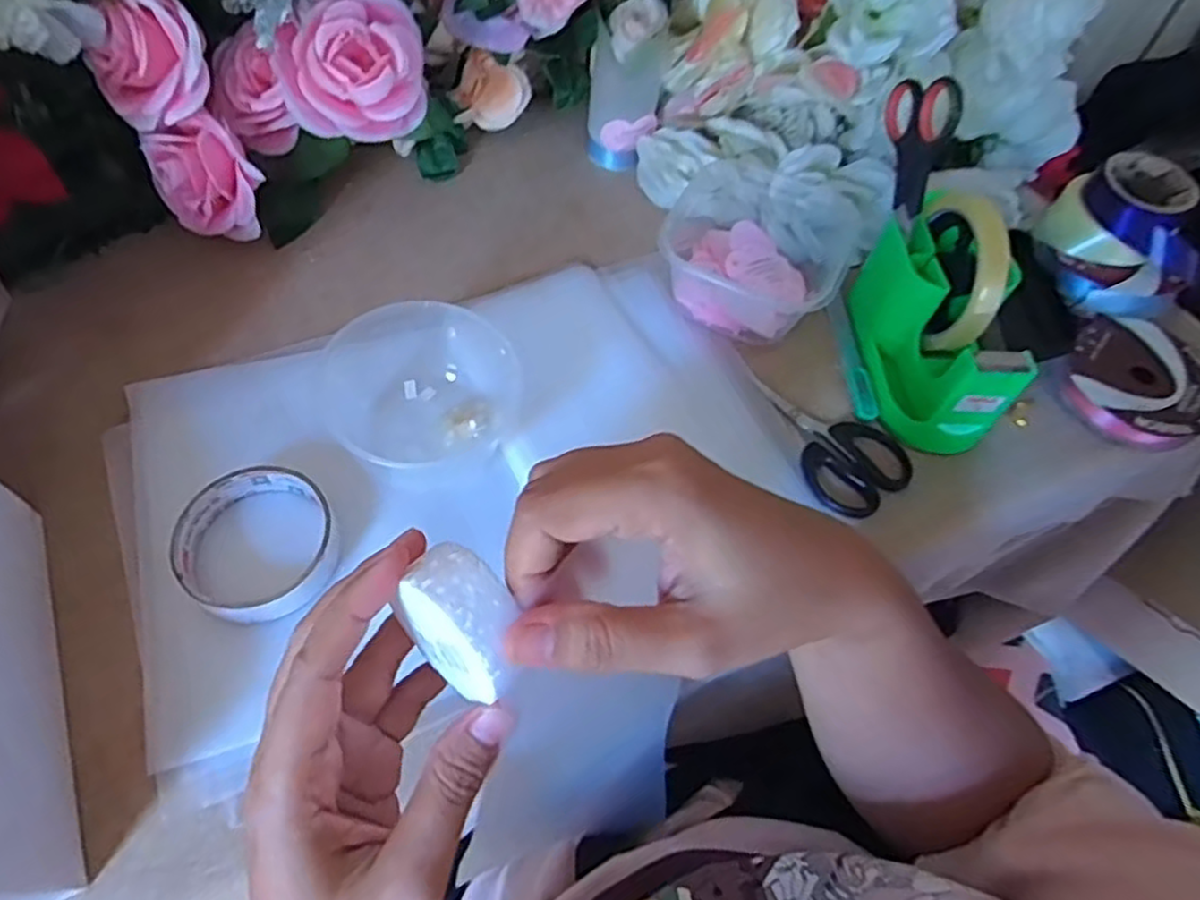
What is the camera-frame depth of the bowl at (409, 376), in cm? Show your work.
Opposite edges: (320, 387), (521, 385)
Physical size parallel to the image plane ≈ 12.1 cm
Size in pixels = √((521 − 320)² + (387 − 385)²) = 201 px
Focal length ≈ 720 px
Depth = focal length × physical size / size in pixels = 720 × 12.1 / 201 = 43.3 cm
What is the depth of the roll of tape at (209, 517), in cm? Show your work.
Opposite edges: (170, 543), (339, 543)
Physical size parallel to the image plane ≈ 9.1 cm
Size in pixels = 339 − 170 = 169 px
Depth = focal length × physical size / size in pixels = 720 × 9.1 / 169 = 38.8 cm
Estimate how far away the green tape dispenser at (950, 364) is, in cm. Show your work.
Opposite edges: (940, 188), (940, 455)
Physical size parallel to the image plane ≈ 16.3 cm
Size in pixels = 455 − 188 = 267 px
Depth = focal length × physical size / size in pixels = 720 × 16.3 / 267 = 44.0 cm
